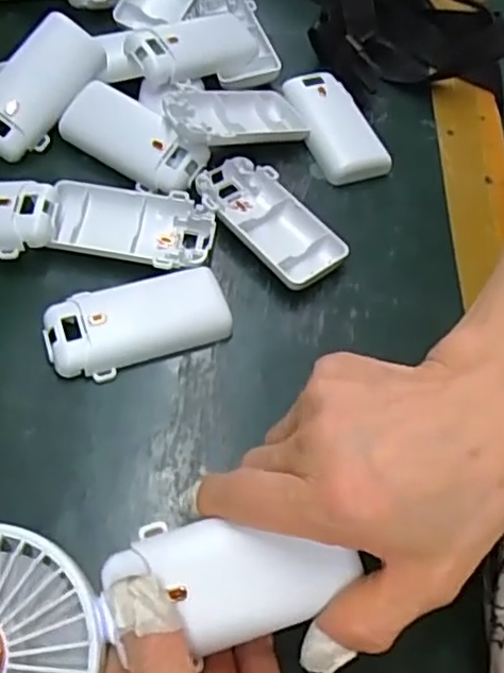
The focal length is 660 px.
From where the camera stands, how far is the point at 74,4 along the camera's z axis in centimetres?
47.7

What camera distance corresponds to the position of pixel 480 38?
0.459m

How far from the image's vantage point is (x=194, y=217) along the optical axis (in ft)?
1.233

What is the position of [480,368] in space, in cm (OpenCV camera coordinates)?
(8.1, 1.1, 24.4)

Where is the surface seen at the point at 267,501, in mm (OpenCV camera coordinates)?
(5, 57, 235)

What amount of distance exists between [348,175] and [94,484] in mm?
243

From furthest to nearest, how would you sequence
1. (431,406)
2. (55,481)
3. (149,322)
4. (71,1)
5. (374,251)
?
(71,1) → (374,251) → (149,322) → (55,481) → (431,406)

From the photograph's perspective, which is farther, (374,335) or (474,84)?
(474,84)

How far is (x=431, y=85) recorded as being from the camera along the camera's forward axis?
47.6cm

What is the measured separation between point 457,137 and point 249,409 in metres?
0.252

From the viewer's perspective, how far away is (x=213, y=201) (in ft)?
1.250

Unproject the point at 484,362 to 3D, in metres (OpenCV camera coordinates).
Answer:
(0.083, 0.009, 0.245)

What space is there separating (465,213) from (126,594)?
0.298 metres

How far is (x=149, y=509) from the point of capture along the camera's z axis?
30.2 centimetres

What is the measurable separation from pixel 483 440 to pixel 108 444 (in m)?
0.168

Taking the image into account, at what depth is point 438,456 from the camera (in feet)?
0.741

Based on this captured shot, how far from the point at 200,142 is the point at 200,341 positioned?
0.400ft

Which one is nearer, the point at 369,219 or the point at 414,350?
the point at 414,350

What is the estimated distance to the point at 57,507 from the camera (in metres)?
0.299

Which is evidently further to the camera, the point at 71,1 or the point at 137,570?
the point at 71,1

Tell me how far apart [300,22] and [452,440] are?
39.6 centimetres

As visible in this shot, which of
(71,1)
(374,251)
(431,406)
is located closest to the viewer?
(431,406)

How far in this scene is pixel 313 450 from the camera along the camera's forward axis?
0.229 metres
